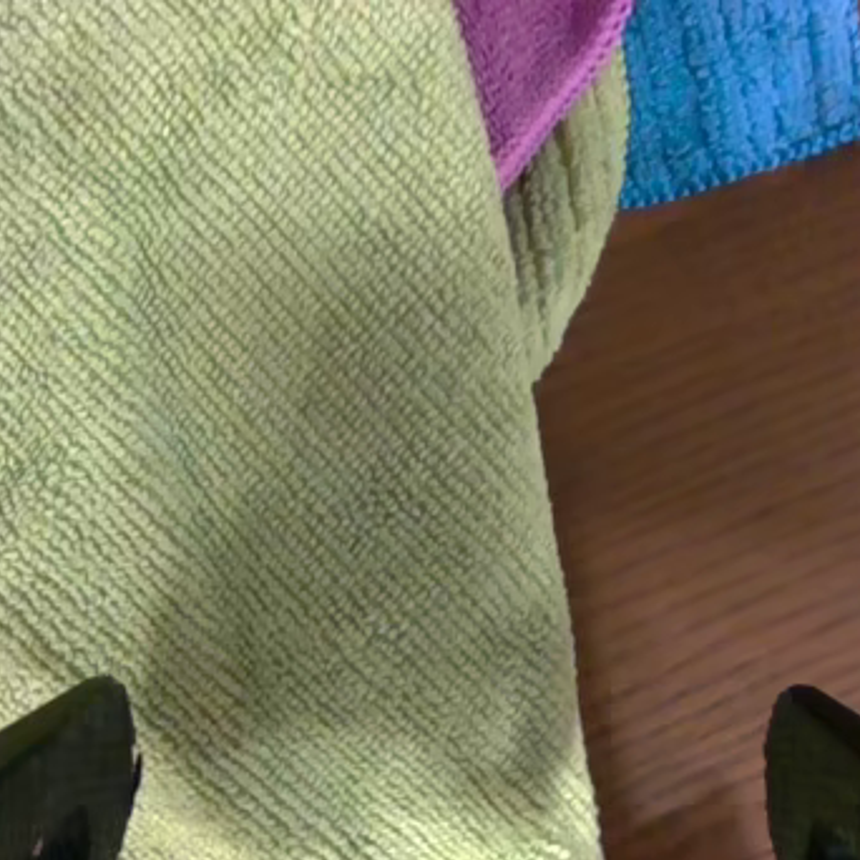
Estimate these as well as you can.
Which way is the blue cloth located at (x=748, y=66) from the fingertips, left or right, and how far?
5.6 centimeters to the right
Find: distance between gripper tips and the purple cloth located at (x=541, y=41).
10.8 centimeters
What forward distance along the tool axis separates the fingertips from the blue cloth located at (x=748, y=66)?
9.3 centimeters
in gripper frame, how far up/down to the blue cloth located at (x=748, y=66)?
7.3 centimeters up
